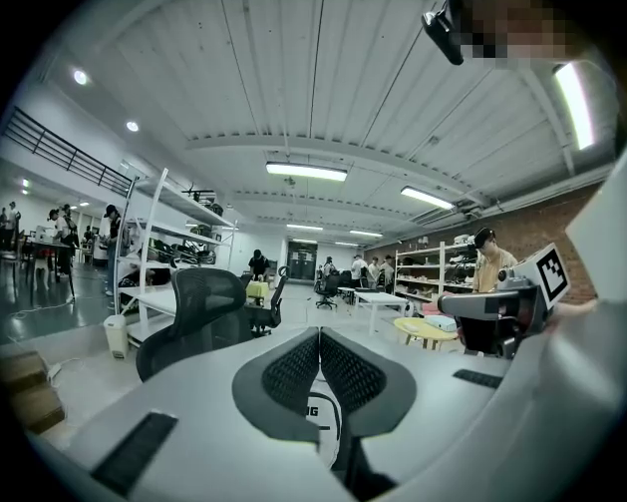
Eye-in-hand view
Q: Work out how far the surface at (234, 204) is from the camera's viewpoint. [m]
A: 4.14
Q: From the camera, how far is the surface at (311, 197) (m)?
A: 3.87
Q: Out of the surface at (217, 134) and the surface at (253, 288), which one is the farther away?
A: surface at (253, 288)
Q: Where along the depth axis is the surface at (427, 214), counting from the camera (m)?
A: 3.50
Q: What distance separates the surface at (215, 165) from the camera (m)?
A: 2.57
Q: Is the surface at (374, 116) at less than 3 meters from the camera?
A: Yes
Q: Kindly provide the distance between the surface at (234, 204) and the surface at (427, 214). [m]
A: 5.53
